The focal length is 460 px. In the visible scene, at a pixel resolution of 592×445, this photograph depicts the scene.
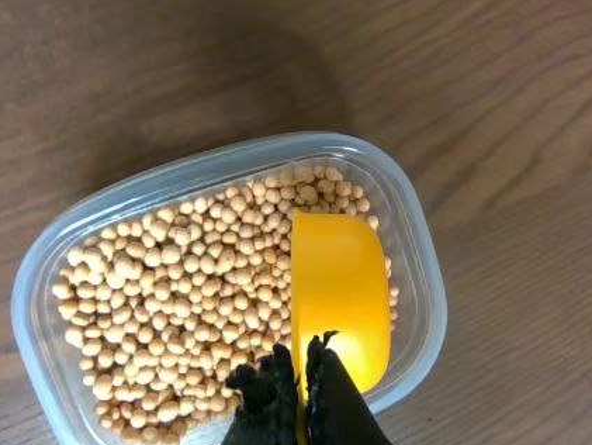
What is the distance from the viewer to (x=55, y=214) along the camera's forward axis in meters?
0.225

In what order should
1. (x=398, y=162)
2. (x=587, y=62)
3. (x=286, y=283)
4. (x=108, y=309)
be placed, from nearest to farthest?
(x=108, y=309)
(x=286, y=283)
(x=398, y=162)
(x=587, y=62)

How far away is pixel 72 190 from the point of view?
0.740 ft

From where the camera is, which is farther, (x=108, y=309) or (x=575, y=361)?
(x=575, y=361)

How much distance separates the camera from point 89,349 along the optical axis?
6.86 inches

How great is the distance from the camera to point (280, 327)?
0.199 meters

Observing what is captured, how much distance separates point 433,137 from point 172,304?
0.568 ft

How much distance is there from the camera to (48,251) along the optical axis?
0.526ft

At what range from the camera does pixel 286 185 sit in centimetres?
19.6

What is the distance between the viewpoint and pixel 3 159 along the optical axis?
0.219 metres

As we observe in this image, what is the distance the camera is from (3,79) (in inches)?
8.54

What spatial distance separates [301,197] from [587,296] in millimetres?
212

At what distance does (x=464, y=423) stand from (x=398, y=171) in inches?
7.17

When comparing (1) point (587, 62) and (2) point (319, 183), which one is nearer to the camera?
(2) point (319, 183)

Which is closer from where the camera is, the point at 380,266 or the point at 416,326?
the point at 380,266

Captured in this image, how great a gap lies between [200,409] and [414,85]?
0.662ft

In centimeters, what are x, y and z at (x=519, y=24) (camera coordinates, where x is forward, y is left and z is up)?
(27.2, -13.2, 11.7)

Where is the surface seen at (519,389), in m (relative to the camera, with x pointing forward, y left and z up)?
(0.285, -0.139, -0.104)

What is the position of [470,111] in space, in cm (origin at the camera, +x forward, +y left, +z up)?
(26.8, -10.2, 6.4)

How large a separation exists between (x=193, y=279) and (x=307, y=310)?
0.076 m

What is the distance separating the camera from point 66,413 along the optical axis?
0.533ft

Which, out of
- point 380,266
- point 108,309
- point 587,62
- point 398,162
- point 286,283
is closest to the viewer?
point 380,266

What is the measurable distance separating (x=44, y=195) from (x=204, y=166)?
0.102 metres
